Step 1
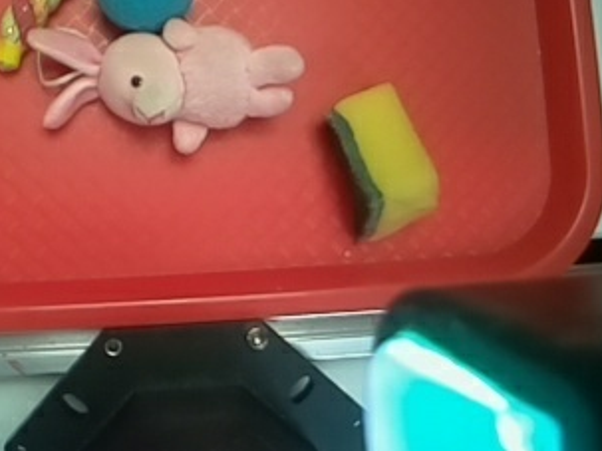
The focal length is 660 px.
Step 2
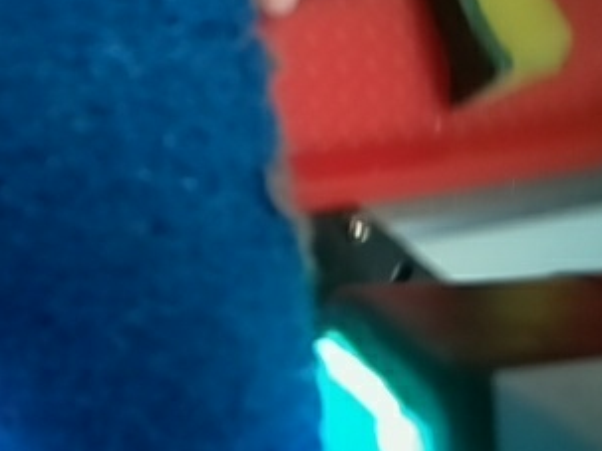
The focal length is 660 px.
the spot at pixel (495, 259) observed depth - 30.0 centimetres
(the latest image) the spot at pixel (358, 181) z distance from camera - 25.0 centimetres
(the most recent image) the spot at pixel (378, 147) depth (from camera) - 26.0 centimetres
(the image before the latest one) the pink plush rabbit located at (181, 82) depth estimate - 26.9 centimetres
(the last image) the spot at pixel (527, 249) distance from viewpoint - 30.5 centimetres
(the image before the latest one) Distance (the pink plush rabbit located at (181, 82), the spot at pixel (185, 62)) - 0.9 centimetres
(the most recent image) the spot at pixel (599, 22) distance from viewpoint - 28.5 centimetres
